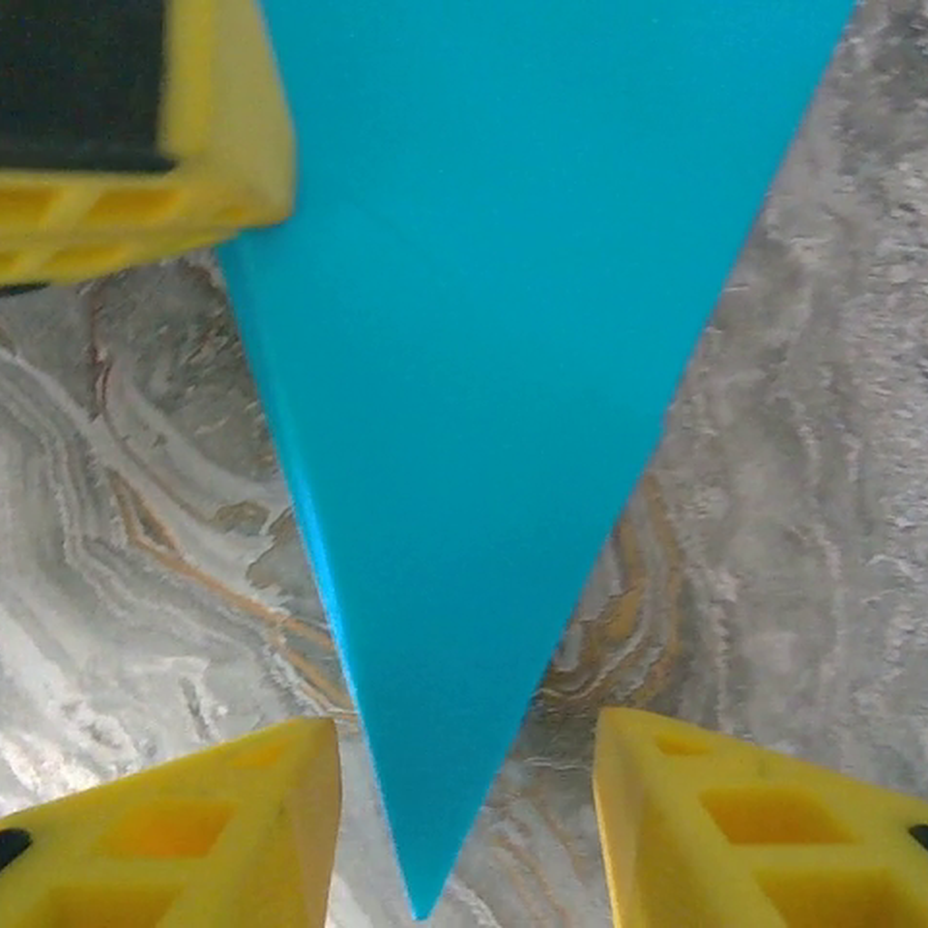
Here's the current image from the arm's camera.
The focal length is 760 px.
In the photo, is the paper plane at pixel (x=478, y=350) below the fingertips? no
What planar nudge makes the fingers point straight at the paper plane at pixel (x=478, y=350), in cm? 0.2 right and 3.4 up
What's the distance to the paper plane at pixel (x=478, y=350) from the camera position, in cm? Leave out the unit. 12.9
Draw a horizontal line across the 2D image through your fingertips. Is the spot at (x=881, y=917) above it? no
